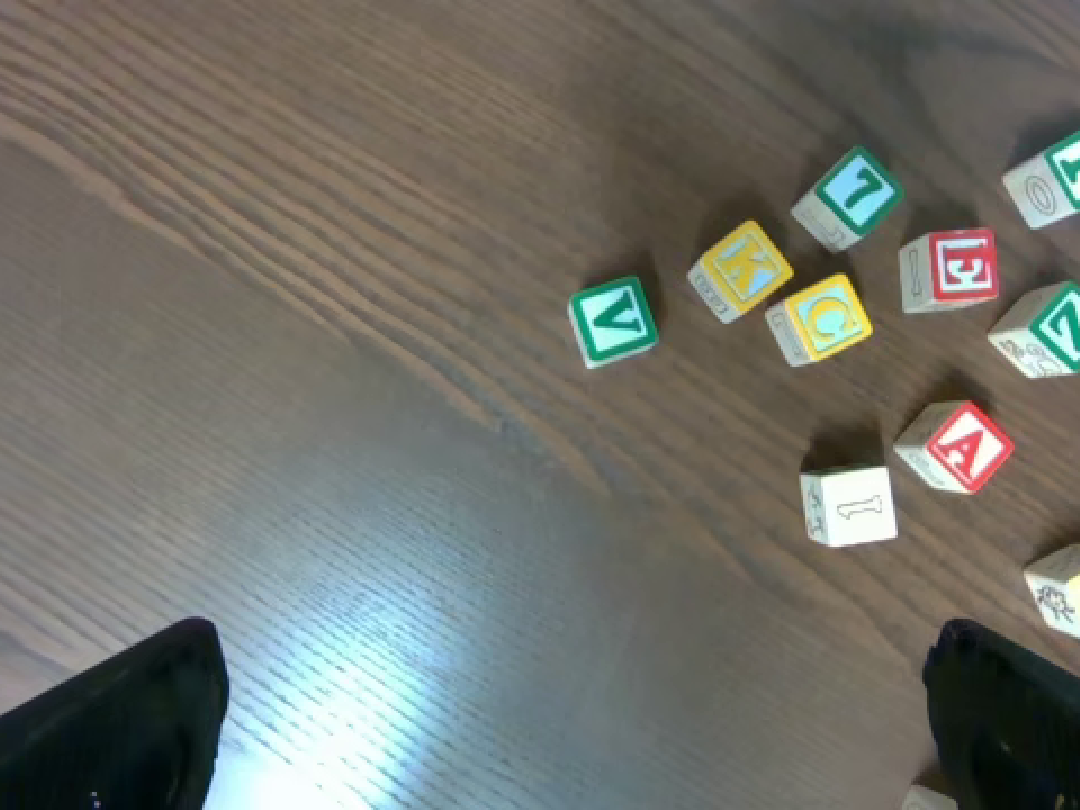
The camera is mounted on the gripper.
If the pale block at 847,493 is dragged toward the green-marked cube at 613,322, which side of the pale block at 847,493 trails, left or right?

right

Is it wrong to say the green-marked cube at 613,322 isn't to the left of the pale block at 847,493?

yes

